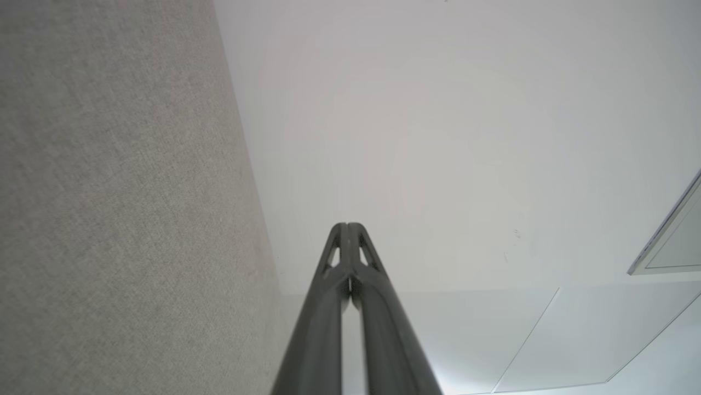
1. Let me know whether the surface at [239, 213] is farther from the camera than 100 millimeters.
Yes.
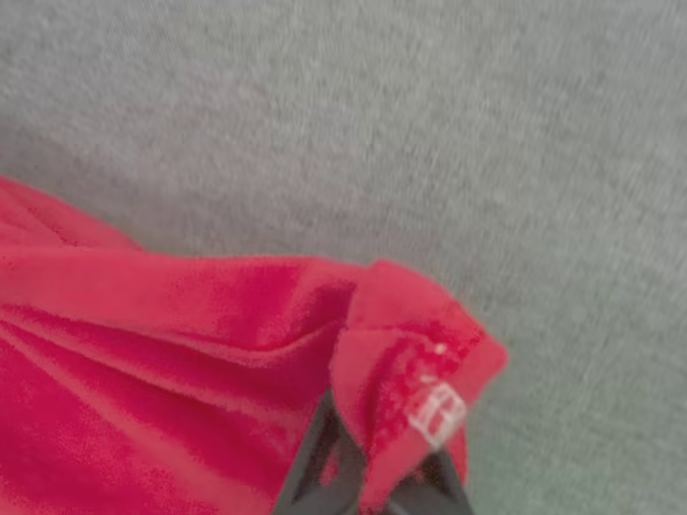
2. Let me know whether the surface at [488, 95] is farther from the camera than 380 millimeters.
No.
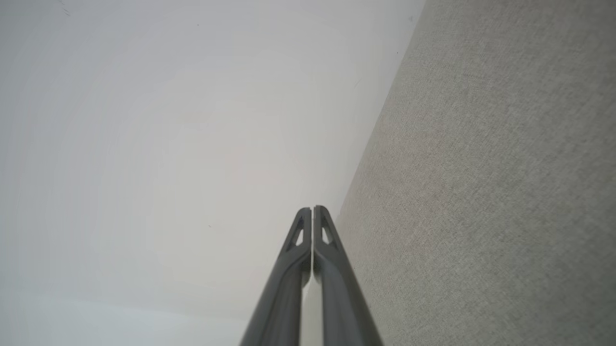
3. Let me know whether the surface at [436, 13] is farther from the camera than 100 millimeters.
Yes.
